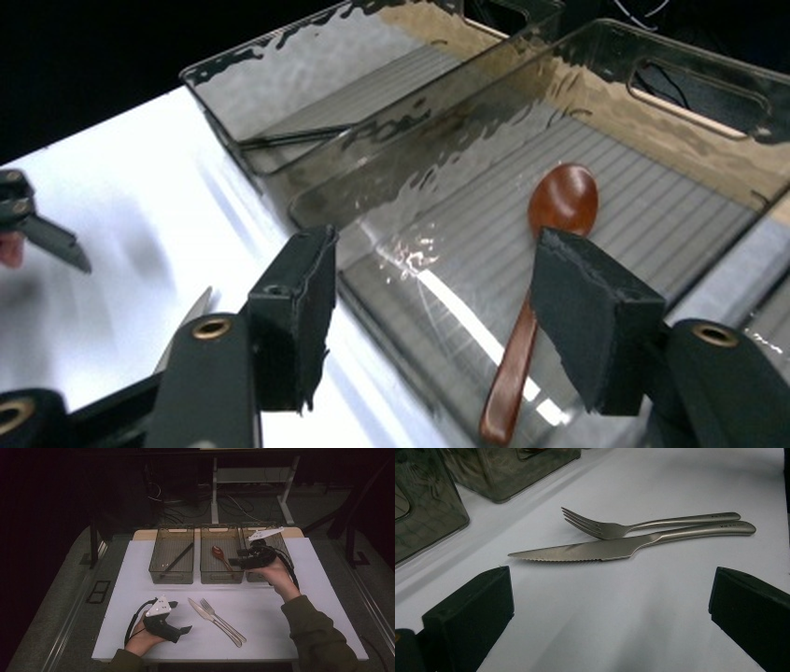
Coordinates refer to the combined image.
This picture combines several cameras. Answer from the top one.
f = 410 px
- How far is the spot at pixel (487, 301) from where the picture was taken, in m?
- 0.242 m
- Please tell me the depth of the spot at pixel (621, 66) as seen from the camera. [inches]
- 11.2 in
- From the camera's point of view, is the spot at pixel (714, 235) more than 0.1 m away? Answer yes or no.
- Yes
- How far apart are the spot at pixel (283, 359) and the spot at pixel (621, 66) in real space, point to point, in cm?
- 31.2 cm
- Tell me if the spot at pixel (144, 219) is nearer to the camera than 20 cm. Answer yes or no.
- No
